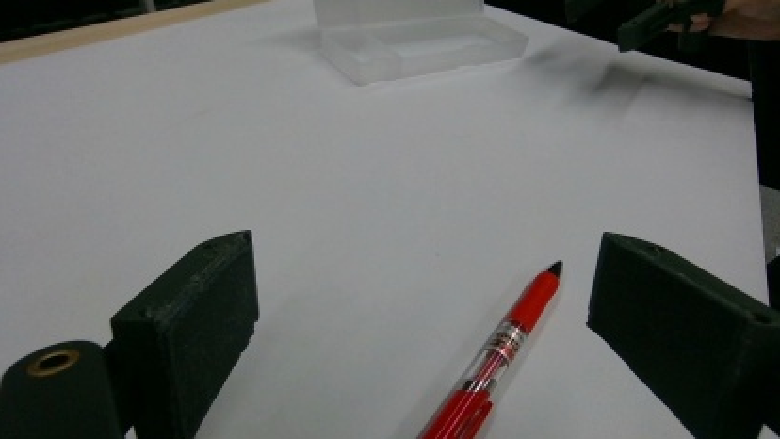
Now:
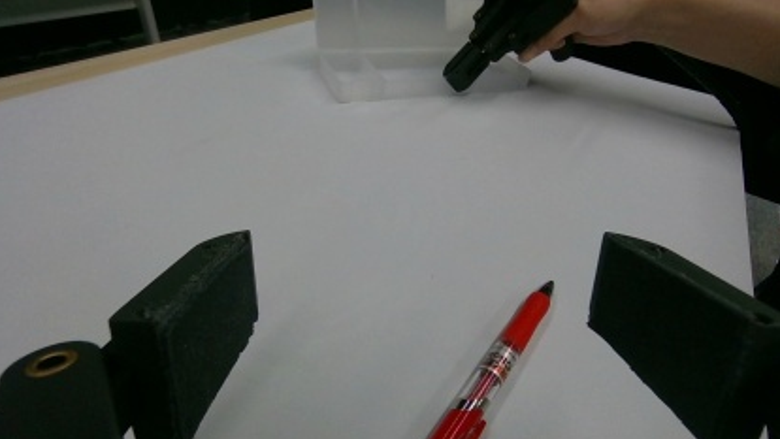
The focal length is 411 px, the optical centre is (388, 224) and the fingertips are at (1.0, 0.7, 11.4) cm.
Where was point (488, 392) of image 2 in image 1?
[495, 373]
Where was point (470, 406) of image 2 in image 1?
[476, 387]
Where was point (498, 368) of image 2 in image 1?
[505, 349]
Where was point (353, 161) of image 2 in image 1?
[360, 141]
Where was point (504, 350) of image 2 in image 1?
[512, 330]
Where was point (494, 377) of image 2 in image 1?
[501, 358]
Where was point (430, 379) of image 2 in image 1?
[435, 360]
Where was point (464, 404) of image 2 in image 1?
[470, 385]
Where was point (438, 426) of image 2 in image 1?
[442, 408]
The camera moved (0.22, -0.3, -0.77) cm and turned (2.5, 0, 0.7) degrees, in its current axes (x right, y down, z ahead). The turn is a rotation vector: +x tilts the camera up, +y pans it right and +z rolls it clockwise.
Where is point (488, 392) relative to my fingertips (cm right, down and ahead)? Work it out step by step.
Match in image 1: (495, 373)
Lens distortion: small
With the camera's turn undone = (495, 373) rotated by (-2.5, 0, -0.7) degrees = (499, 392)
Shift in x = 499 - 488 = 11 px
Pixels from centre = 499 - 388 = 111 px
Depth = (focal length · move right - pixels from centre · move ahead) / shift = (411 · 0.22 - 111 · (-0.77)) / 11 = (90.42 - (-85.47)) / 11 = 175.89 / 11 = 16.0 cm
Right of the camera = (x - centre x) · depth / focal length = (488 - 388) · 16.0 / 411 = 3.9 cm
Down from the camera = (y - centre y) · depth / focal length = (392 - 224) · 16.0 / 411 = 6.5 cm
From the fingertips = (right, down, depth) - fingertips = (3.9, 6.5, 16.0) - (1.0, 0.7, 11.4) = (2.9, 5.8, 4.6) cm
If I closed now, would that point be between the fingertips? no
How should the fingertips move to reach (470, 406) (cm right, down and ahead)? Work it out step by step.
Match in image 1: (476, 387)
Lens distortion: small
With the camera's turn undone = (476, 387) rotated by (-2.5, 0, -0.7) degrees = (480, 407)
Shift in x = 480 - 470 = 10 px
Pixels from centre = 480 - 388 = 92 px
Depth = (focal length · move right - pixels from centre · move ahead) / shift = (411 · 0.22 - 92 · (-0.77)) / 10 = (90.42 - (-70.84)) / 10 = 161.26 / 10 = 16.1 cm
Right of the camera = (x - centre x) · depth / focal length = (470 - 388) · 16.1 / 411 = 3.2 cm
Down from the camera = (y - centre y) · depth / focal length = (406 - 224) · 16.1 / 411 = 7.1 cm
From the fingertips = (right, down, depth) - fingertips = (3.2, 7.1, 16.1) - (1.0, 0.7, 11.4) = (2.2, 6.4, 4.7) cm
If I closed now, would that point be between the fingertips? no
